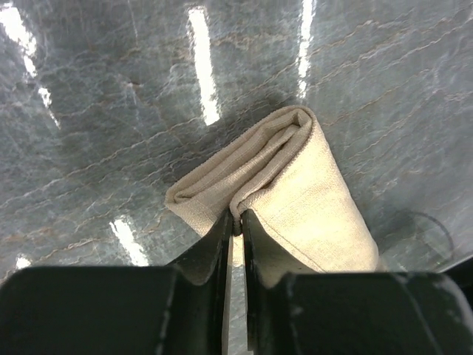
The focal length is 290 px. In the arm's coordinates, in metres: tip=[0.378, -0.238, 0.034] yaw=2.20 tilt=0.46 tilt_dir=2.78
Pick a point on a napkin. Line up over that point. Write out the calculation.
Napkin: at (310, 192)
Spot straight below the gripper: (237, 215)
Gap right in the picture ≈ 0.049 m
Gap up in the picture ≈ -0.005 m (as if seen from straight overhead; perspective puts the point's pixel above the landing spot)
Picture right, in the arm's axes = (cos(yaw), sin(yaw)) = (cos(2.20), sin(2.20)) = (-0.589, 0.808)
Picture up, in the arm's axes = (-sin(yaw), cos(yaw)) = (-0.808, -0.589)
Move = gap right × picture right + gap up × picture up = 0.049 × (-0.589, 0.808) + (-0.005) × (-0.808, -0.589) = (-0.025, 0.043) m
New position = tip + move = (0.378, -0.238) + (-0.025, 0.043) = (0.353, -0.195) m
Distance to move = √((-0.025)² + 0.043²) = 0.050 m
Already lined up (within 0.02 m)? 0.050 ≥ 0.02, so no
